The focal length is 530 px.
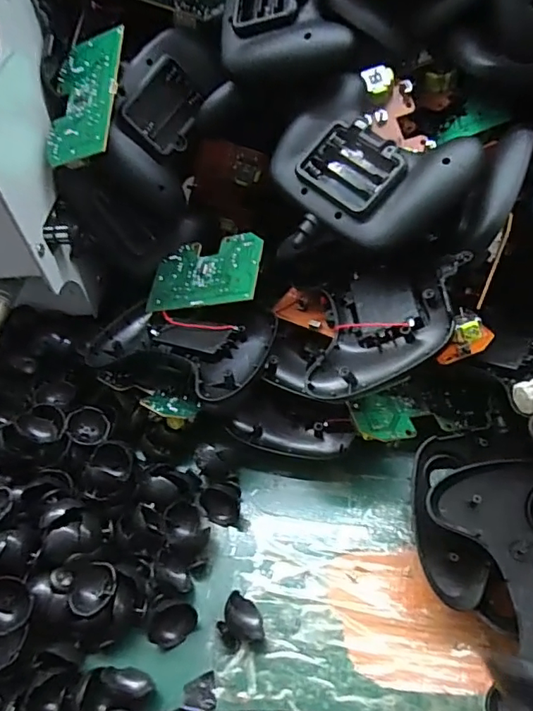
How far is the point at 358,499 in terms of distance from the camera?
0.335 m

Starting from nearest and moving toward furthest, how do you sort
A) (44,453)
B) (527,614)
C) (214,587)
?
(527,614) → (214,587) → (44,453)

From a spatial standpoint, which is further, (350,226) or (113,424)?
(113,424)

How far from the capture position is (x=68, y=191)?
0.372 metres

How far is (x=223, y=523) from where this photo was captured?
0.327m

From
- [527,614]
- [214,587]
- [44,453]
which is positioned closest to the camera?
[527,614]

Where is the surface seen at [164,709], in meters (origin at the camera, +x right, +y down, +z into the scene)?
(-0.052, 0.181, 0.270)

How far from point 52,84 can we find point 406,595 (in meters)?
0.398

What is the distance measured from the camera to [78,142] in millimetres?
339

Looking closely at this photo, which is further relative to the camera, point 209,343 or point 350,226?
point 209,343

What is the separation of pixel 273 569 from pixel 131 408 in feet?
0.464

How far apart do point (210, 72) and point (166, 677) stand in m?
0.385

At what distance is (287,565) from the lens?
0.311m

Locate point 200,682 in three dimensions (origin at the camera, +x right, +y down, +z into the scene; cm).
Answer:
(-3.4, 17.0, 27.6)

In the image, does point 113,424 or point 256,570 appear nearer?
point 256,570

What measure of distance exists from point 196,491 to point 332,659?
119 millimetres

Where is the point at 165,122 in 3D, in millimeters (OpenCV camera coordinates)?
(-71, -164, 372)

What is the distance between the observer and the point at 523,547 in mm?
272

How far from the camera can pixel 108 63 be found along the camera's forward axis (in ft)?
1.122

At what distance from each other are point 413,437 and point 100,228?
263mm

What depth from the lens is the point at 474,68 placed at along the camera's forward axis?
0.331m

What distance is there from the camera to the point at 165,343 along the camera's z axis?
36.2 centimetres

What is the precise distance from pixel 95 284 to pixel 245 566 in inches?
10.26
